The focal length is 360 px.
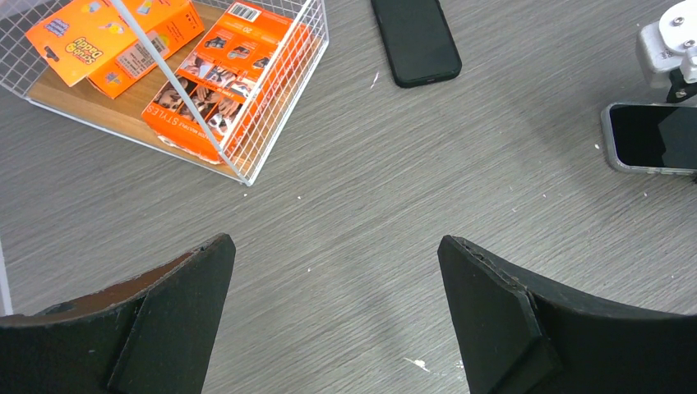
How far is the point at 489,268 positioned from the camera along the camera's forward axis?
0.341ft

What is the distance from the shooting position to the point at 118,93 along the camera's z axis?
1.292 ft

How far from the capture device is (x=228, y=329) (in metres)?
0.320

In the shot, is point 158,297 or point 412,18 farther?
point 412,18

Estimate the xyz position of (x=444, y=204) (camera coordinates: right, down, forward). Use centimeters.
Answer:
(9.4, 0.7, 34.8)

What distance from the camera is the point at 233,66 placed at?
37.3 cm

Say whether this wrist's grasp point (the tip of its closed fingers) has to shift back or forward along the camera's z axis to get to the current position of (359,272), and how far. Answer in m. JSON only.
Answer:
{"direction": "forward", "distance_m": 0.182}

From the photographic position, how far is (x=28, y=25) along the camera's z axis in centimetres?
43.3

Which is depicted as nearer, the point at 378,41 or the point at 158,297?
the point at 158,297

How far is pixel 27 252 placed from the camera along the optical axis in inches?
13.94

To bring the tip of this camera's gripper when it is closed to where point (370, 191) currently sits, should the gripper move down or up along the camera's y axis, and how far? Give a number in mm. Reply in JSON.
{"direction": "up", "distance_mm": 25}

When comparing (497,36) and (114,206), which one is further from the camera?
(497,36)

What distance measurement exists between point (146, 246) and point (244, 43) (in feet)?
0.771

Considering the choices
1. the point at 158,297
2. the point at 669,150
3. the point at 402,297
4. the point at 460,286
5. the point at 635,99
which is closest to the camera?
the point at 158,297

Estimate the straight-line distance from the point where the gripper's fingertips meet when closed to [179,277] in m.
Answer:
0.068

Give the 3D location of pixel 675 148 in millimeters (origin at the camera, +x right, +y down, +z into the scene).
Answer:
(321, -49, 346)

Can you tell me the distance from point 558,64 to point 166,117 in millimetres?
426

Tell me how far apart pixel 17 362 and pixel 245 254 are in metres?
0.299

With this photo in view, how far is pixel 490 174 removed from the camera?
1.167 feet

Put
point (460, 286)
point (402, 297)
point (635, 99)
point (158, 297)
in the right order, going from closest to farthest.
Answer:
point (158, 297) → point (460, 286) → point (402, 297) → point (635, 99)

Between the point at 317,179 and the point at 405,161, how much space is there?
0.302ft

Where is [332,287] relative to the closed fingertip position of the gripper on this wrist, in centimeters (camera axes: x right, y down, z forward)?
(-1.2, 6.5, 17.8)

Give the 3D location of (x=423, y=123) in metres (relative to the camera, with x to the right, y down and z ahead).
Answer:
(0.080, -0.079, 0.379)

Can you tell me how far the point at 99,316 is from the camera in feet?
0.218

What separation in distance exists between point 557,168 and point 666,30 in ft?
0.473

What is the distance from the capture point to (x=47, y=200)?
1.219 ft

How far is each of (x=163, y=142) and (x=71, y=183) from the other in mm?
111
